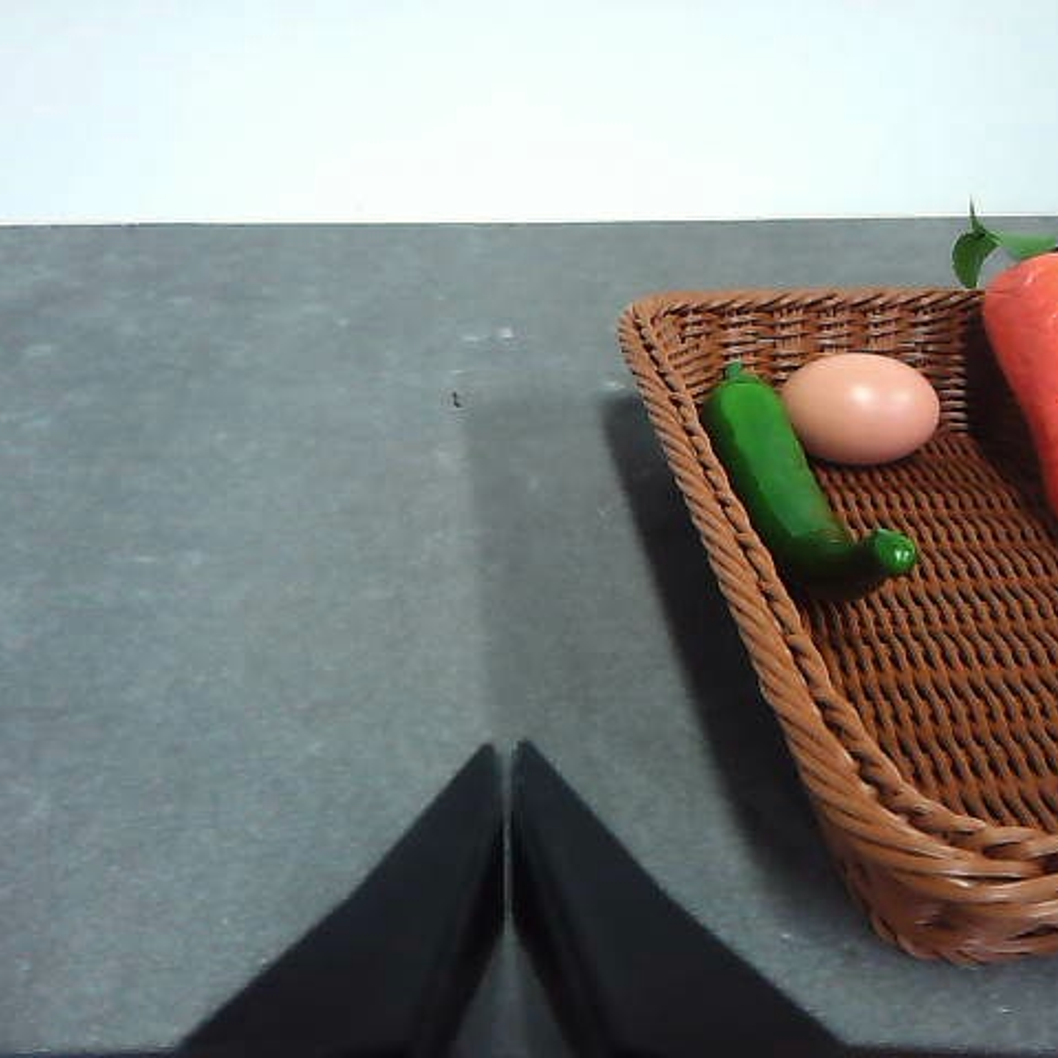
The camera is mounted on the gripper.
The vertical direction in the picture that takes the basket at [988, 715] to the egg is up.
The carrot sits, compared with the egg, to the right in the photo.
Shifting the green pepper at [816, 552] onto where the basket at [988, 715] is means going, along the camera's axes, 0.043 metres right, 0.046 metres down and 0.018 metres back.
